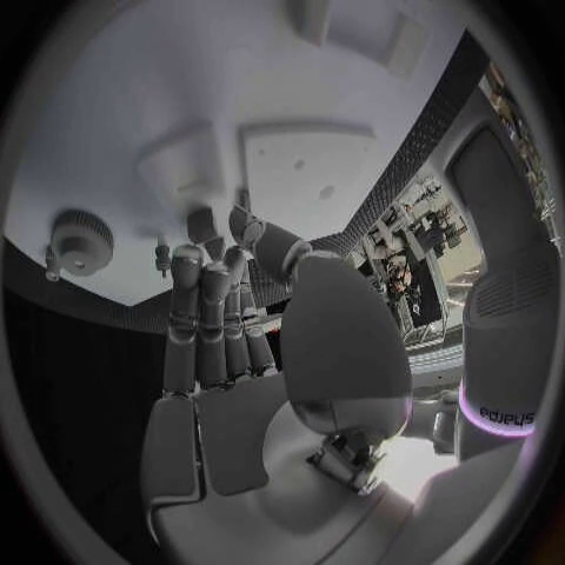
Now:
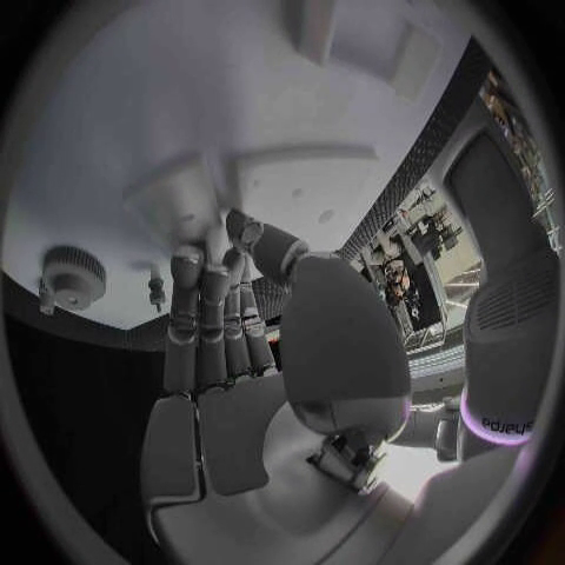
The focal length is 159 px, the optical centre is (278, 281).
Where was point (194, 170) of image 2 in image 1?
[206, 136]
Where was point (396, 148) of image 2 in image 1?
[394, 130]
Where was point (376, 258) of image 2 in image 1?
[378, 252]
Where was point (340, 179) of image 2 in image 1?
[340, 155]
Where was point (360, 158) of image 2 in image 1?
[359, 136]
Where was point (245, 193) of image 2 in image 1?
[251, 162]
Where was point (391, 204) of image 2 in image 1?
[391, 188]
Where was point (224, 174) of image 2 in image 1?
[232, 143]
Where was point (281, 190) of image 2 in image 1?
[284, 161]
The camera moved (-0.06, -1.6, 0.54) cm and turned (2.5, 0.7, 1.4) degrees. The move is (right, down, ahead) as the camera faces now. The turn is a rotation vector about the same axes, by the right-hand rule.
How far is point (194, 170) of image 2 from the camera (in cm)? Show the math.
Match in image 1: (206, 136)
Lens distortion: too large to triangulate
Depth ≈ 6.6 cm
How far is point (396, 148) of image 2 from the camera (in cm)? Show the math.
Match in image 1: (394, 130)
Lens distortion: too large to triangulate
Depth ≈ 9.9 cm
